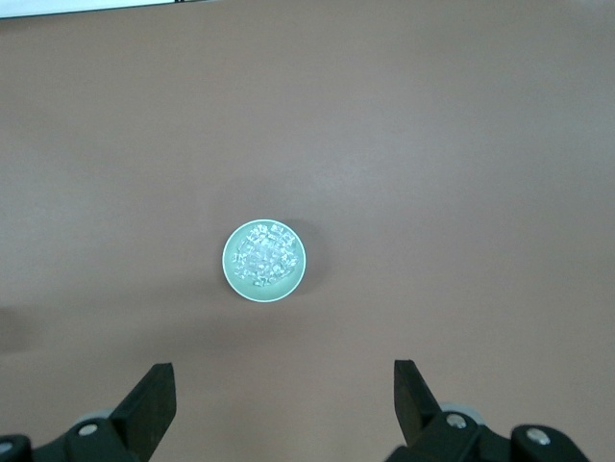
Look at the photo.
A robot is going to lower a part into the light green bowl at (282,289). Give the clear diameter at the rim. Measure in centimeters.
around 12.2 cm
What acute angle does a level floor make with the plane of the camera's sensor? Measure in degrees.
around 3°
